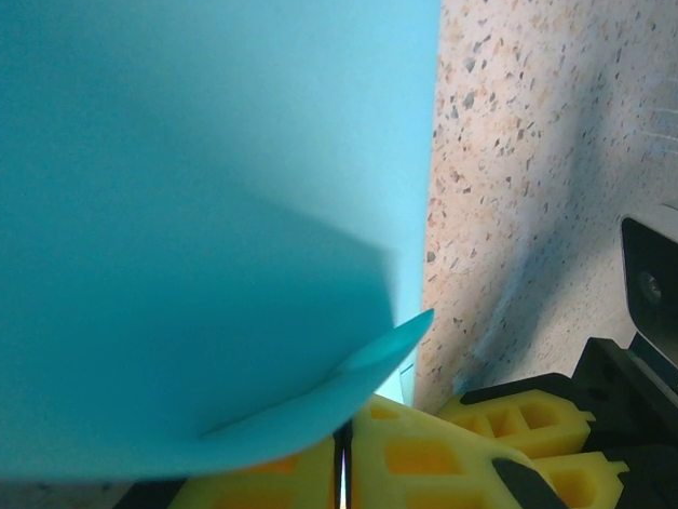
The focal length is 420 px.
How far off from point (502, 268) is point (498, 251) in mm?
11

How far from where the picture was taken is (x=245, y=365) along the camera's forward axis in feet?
0.223

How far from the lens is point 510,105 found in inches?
3.85

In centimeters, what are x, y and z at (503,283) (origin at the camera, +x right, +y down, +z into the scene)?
(5.5, 1.0, 14.0)

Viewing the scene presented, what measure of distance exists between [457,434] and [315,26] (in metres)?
0.065

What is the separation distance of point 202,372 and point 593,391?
13.1 centimetres

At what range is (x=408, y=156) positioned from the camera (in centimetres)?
7.7

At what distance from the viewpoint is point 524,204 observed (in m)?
0.126

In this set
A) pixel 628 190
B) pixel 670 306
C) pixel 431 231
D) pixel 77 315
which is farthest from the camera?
pixel 628 190

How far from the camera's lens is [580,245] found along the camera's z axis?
0.188 metres

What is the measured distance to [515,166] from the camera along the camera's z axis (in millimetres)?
112

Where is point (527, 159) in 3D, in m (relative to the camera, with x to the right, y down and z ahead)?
(0.052, -0.026, 0.115)

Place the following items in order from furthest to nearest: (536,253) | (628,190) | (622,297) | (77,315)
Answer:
(622,297), (628,190), (536,253), (77,315)

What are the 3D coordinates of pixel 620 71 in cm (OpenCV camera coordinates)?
(9.4, -6.1, 14.0)

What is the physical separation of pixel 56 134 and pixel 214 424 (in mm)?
49

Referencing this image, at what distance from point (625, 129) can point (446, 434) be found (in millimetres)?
161

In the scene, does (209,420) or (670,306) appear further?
(670,306)

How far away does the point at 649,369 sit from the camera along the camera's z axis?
142 millimetres

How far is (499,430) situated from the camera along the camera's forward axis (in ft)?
0.444

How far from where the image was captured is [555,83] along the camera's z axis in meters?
0.110

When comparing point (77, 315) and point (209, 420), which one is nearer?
point (77, 315)

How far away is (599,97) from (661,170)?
0.513ft

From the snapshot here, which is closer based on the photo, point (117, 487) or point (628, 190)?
point (117, 487)
